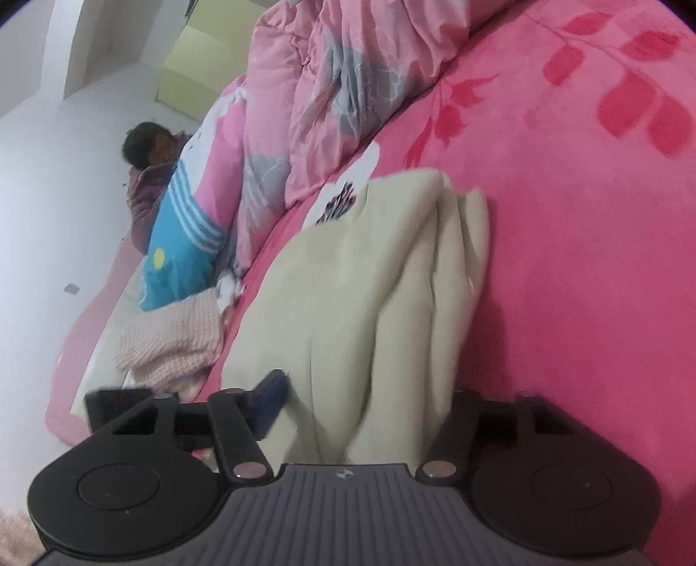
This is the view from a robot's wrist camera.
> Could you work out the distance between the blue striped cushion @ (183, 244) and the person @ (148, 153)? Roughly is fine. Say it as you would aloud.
fifty-seven centimetres
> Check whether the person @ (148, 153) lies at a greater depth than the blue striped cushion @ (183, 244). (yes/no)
yes
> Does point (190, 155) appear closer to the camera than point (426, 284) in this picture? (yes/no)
no
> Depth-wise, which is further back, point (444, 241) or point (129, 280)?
point (129, 280)
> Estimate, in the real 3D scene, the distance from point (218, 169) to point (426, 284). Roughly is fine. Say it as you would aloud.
seventy-one centimetres
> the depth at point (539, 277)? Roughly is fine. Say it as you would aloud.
twelve centimetres
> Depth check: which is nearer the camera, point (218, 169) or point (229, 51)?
point (218, 169)
